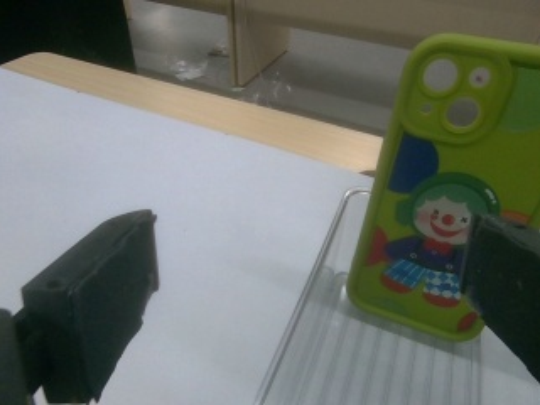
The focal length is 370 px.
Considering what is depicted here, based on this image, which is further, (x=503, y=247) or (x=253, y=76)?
(x=253, y=76)

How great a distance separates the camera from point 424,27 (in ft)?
4.400

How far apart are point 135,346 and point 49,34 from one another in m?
1.475

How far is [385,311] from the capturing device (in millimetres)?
215

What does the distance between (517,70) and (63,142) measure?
365 mm

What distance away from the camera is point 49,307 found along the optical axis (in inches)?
2.38

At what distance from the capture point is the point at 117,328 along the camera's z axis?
0.244ft

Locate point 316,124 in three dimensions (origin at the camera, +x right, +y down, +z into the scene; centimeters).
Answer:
(5.4, -9.1, 42.6)

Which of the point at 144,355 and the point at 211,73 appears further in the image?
the point at 211,73

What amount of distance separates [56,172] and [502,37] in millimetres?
1457

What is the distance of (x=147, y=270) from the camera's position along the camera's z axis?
8.7cm

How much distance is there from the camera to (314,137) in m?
0.402

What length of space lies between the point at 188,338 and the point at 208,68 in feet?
6.326

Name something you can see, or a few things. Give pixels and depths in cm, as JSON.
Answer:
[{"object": "tray", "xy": [356, 355], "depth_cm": 20.6}, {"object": "phone case", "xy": [476, 169], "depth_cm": 16.1}]

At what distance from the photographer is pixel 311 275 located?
0.245 metres

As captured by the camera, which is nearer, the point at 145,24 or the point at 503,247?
the point at 503,247

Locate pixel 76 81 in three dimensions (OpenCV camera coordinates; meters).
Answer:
(-0.253, -0.158, 0.481)

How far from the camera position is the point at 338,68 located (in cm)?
199.3
